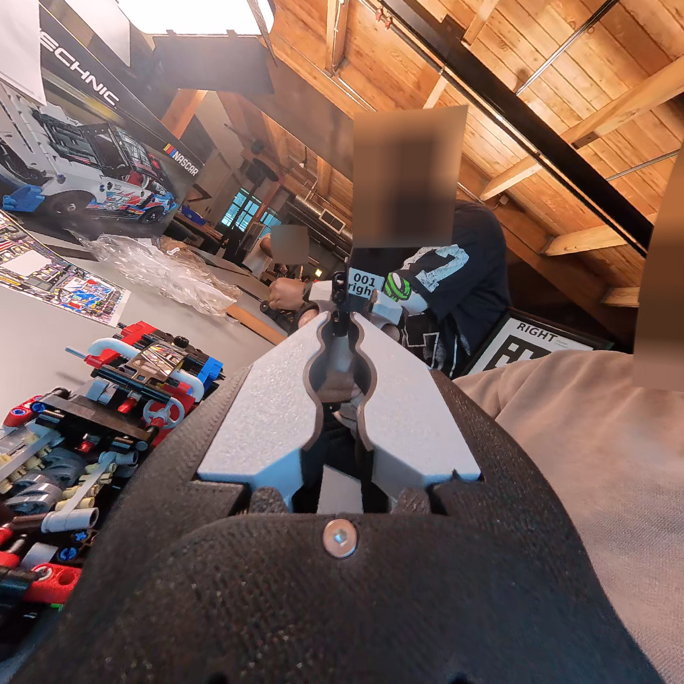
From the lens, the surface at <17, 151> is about 371 millimeters away.
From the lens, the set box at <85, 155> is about 436 millimeters away.
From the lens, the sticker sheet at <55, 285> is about 343 millimeters away.
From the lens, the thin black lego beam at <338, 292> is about 155 millimeters away.
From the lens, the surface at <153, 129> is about 498 millimeters away.
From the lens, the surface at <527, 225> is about 4040 millimeters away.
